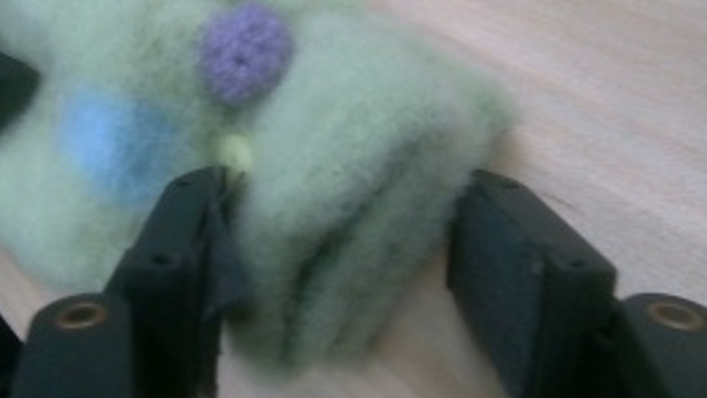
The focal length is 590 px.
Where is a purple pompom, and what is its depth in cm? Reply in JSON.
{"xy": [245, 41], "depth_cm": 9.6}
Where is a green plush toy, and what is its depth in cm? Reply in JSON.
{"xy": [202, 41], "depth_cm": 9.7}
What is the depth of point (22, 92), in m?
0.103
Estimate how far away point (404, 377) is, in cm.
10.6
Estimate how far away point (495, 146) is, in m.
0.112
